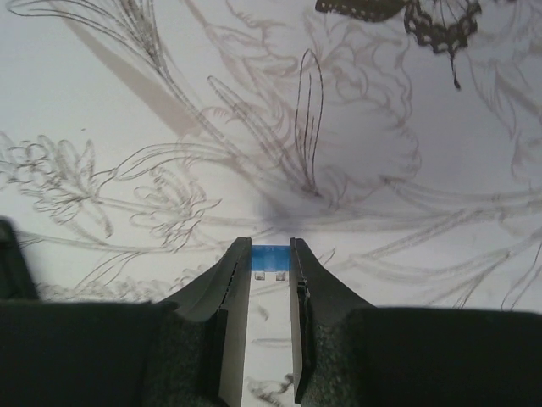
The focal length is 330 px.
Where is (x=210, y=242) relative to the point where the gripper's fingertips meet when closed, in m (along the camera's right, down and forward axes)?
(-0.027, 0.001, 0.023)

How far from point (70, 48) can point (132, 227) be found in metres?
0.084

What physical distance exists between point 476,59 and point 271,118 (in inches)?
3.31

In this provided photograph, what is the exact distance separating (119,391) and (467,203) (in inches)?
6.49

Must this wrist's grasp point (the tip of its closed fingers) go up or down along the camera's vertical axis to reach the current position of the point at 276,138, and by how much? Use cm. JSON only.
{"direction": "up", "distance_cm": 4.7}

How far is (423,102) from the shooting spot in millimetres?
137

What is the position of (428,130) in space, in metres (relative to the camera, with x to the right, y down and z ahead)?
(0.066, -0.032, 0.142)

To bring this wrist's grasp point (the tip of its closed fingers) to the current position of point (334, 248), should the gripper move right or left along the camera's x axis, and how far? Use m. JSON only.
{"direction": "right", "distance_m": 0.037}

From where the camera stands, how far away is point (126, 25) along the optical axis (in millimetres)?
130

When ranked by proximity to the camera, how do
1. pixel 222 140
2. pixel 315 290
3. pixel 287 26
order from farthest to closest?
pixel 222 140 > pixel 287 26 > pixel 315 290

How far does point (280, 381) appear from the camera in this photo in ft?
0.705

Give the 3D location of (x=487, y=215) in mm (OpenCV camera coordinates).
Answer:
(102, 5, 157)

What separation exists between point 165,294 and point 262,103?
0.391ft

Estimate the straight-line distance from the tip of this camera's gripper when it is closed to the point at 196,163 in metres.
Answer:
0.048

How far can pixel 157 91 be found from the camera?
5.53 inches

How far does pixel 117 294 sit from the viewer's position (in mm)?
190

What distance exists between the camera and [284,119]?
0.143 m

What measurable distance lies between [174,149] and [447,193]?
12.8 cm

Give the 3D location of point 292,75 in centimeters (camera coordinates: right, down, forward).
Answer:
(0.8, -5.3, 13.5)

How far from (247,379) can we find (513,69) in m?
0.218

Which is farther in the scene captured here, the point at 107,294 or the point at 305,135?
the point at 107,294

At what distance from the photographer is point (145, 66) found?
13.6cm

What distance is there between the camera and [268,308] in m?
0.188

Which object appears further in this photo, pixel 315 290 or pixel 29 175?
pixel 29 175

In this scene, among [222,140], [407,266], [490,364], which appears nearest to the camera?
[490,364]

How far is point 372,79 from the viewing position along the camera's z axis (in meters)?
0.134
